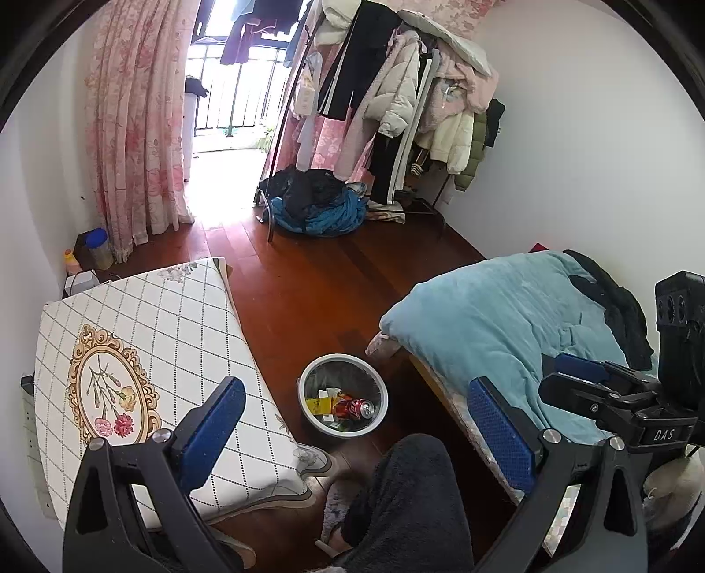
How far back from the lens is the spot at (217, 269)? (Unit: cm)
Maybe 62.8 cm.

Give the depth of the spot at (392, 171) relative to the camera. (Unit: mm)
It's 1392 mm away.

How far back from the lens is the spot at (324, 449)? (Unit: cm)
Depth: 79.9 cm.

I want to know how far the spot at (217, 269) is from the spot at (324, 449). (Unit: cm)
The distance is about 65.5 cm.

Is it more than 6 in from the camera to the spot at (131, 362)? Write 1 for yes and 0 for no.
1

